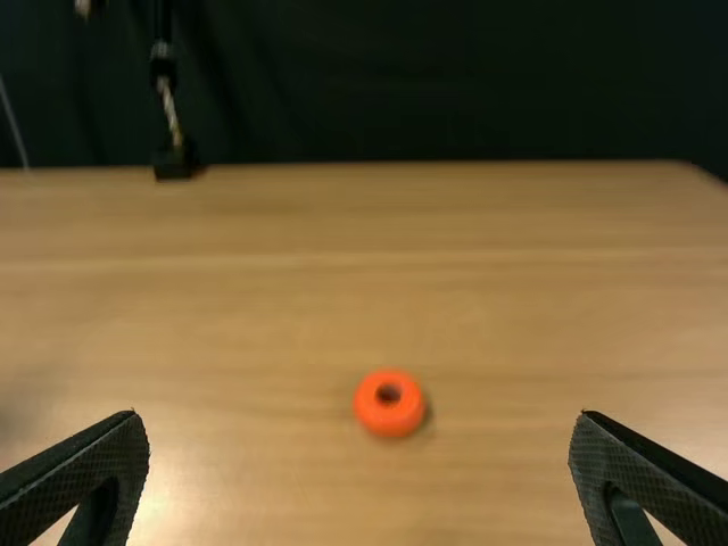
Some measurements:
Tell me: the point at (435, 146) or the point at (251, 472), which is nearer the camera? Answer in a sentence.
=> The point at (251, 472) sits closer.
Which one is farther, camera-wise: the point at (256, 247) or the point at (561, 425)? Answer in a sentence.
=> The point at (256, 247) is further away.
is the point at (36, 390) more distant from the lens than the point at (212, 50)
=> nope
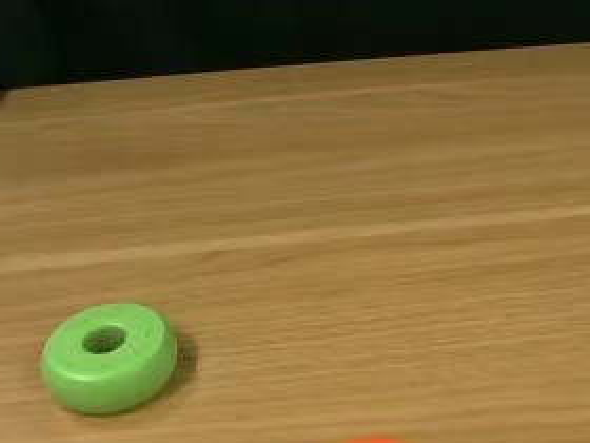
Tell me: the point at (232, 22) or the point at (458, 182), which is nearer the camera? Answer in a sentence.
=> The point at (458, 182) sits closer.
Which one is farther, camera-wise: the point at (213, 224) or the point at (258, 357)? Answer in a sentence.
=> The point at (213, 224) is further away.
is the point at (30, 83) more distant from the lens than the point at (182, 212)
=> yep
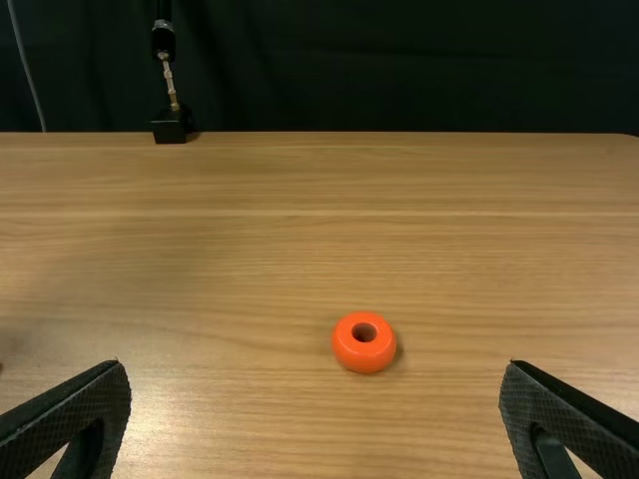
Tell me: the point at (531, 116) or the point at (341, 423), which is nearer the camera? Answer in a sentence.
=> The point at (341, 423) sits closer.
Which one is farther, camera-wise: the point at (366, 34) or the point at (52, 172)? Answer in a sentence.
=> The point at (366, 34) is further away.
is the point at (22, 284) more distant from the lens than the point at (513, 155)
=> nope
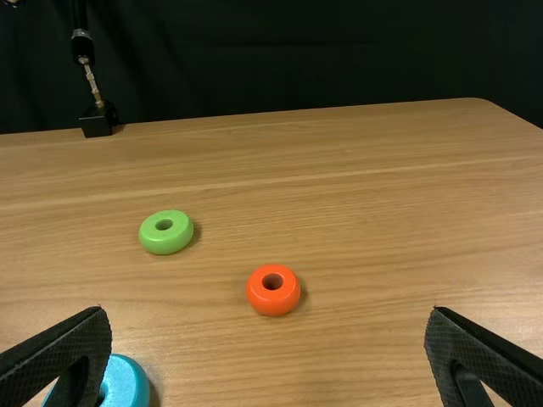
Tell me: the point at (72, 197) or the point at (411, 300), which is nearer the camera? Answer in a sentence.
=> The point at (411, 300) sits closer.
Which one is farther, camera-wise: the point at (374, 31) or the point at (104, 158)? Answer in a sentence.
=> The point at (374, 31) is further away.
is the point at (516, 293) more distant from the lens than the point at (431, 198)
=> nope
